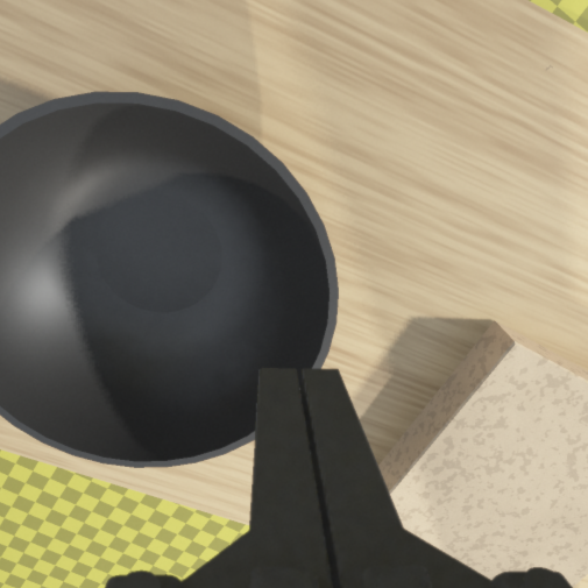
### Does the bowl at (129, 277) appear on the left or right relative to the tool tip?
left

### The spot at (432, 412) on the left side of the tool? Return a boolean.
false

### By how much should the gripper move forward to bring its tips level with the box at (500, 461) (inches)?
4.2 in

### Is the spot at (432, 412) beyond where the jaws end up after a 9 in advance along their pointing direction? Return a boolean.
false

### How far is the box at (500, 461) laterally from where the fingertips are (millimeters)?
right by 105 mm

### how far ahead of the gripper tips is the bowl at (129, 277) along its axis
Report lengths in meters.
0.122 m

